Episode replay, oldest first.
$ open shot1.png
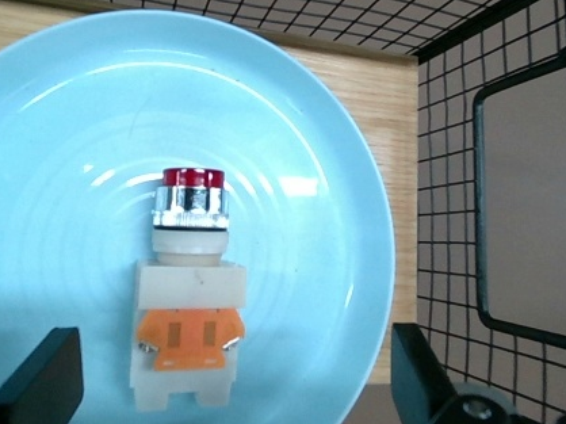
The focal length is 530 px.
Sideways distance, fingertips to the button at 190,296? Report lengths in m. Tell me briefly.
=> 0.020 metres to the left, roughly.
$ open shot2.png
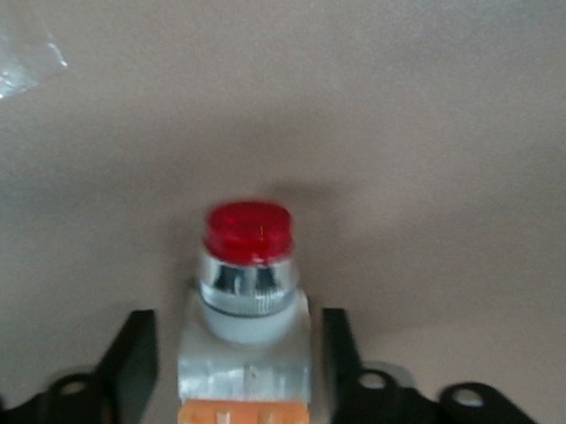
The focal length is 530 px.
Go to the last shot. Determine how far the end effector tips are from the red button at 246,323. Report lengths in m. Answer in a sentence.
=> It measures 0.028 metres.
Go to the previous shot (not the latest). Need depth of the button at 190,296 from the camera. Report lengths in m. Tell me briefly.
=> Roughly 0.194 metres.
